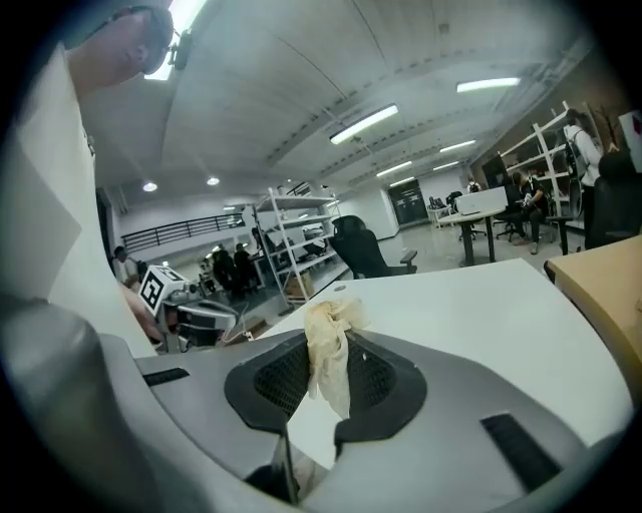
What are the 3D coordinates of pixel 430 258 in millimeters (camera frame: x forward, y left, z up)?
(2660, -2041, -57)

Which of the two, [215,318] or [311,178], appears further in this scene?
[311,178]

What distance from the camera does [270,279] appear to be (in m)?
3.587

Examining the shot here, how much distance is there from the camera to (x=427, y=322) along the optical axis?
28.1 centimetres

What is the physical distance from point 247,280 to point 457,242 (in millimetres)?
5022

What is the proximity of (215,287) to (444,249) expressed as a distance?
17.754ft

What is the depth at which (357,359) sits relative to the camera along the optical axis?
8.3cm

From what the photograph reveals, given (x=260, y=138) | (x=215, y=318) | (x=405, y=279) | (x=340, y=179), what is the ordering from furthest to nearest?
(x=340, y=179) → (x=260, y=138) → (x=405, y=279) → (x=215, y=318)

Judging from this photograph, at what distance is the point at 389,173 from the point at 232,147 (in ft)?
17.023

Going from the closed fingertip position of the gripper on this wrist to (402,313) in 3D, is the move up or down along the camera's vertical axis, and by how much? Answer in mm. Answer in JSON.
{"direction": "down", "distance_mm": 95}

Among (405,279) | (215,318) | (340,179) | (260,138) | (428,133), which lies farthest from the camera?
(340,179)

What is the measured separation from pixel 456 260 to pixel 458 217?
34.11 inches

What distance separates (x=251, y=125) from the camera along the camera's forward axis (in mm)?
1750

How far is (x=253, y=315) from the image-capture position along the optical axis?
2.219 meters

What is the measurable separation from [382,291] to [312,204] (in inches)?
128.18

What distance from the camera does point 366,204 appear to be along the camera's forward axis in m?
5.282

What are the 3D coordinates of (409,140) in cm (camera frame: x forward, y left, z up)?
(322.4, -222.5, 310.1)

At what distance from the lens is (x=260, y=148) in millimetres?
2354

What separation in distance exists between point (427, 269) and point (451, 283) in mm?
2301

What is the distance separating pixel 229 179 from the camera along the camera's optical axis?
2883 millimetres

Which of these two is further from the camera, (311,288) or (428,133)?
(428,133)

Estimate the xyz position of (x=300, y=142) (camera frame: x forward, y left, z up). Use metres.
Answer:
(2.328, 0.483, 2.014)

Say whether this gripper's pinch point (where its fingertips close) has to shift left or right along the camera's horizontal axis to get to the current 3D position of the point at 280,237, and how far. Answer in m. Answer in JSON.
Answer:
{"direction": "left", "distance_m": 0.794}

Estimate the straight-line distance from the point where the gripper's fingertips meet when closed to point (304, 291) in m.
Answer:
2.325

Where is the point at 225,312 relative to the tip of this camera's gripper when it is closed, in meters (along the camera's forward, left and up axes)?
(0.125, 0.176, -0.049)

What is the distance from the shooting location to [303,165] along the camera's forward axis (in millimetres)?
3408

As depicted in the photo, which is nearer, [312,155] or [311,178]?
[312,155]
